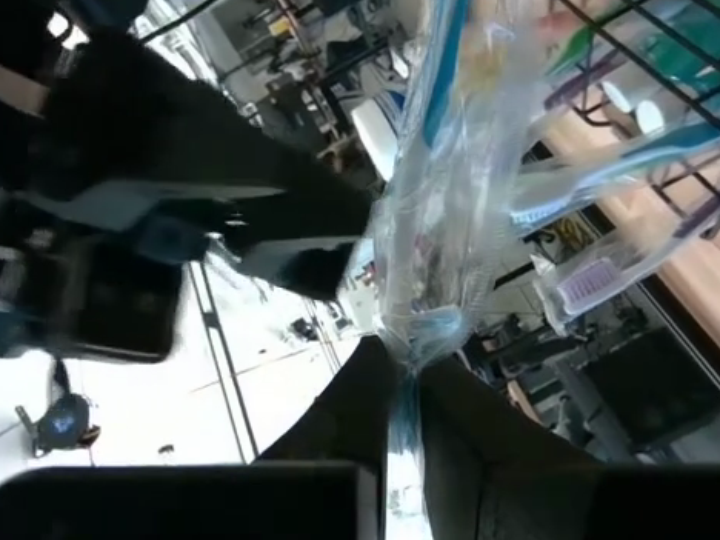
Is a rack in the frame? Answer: Yes
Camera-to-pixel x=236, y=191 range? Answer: About 155 millimeters
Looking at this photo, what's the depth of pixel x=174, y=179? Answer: About 147 millimeters
